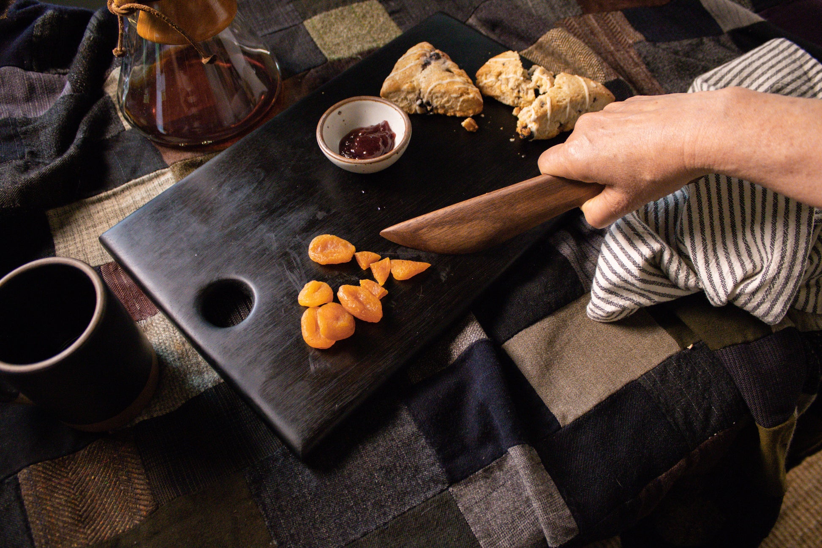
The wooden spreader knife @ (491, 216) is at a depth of 42 cm.
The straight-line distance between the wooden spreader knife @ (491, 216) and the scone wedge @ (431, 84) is 15 cm.
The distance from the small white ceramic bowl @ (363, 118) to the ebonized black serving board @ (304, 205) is 9 cm.
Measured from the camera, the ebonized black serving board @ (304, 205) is 47 cm away.
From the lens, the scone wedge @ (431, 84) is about 51 cm away.
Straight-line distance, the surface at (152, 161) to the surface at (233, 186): 10 cm.
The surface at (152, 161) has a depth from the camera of 53 cm.
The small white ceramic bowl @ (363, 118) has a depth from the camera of 50 cm.
